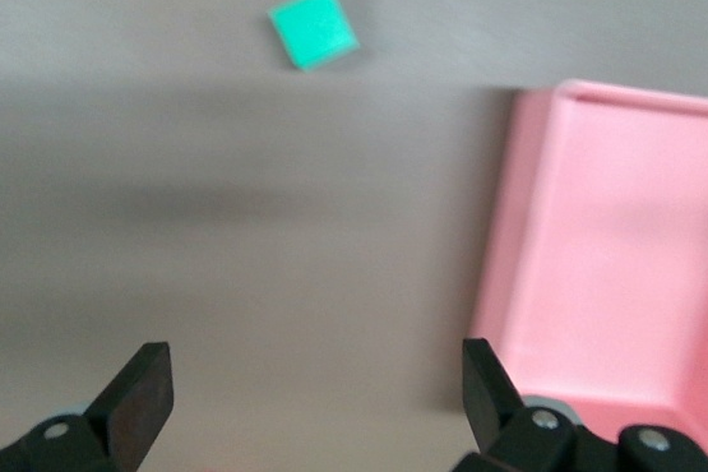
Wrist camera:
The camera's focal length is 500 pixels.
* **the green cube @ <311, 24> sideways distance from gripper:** left by 0.016 m
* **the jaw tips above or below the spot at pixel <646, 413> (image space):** above
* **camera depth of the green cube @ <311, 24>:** 0.380 m
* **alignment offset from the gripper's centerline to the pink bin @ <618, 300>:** right by 0.280 m, down by 0.109 m
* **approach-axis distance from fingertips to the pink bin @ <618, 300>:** 0.309 m
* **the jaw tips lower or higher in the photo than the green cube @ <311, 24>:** lower
